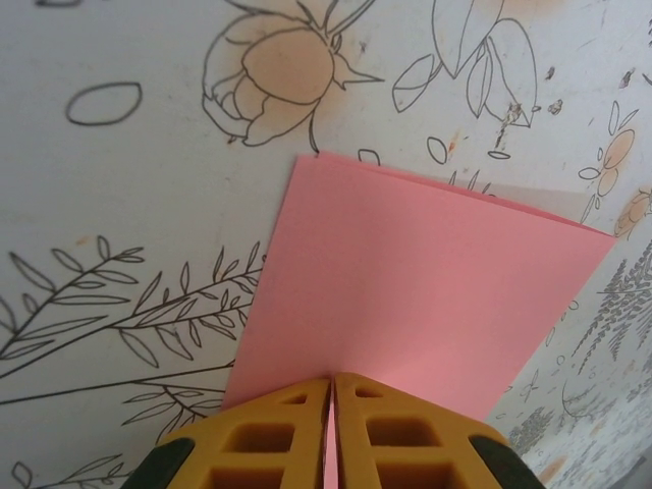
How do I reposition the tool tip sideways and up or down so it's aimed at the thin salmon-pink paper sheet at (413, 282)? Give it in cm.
1.8 to the right, 2.7 up
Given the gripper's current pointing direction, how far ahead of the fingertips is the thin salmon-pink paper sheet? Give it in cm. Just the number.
0.6
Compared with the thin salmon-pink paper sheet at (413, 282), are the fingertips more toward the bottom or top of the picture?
bottom
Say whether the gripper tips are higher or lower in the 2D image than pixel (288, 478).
higher
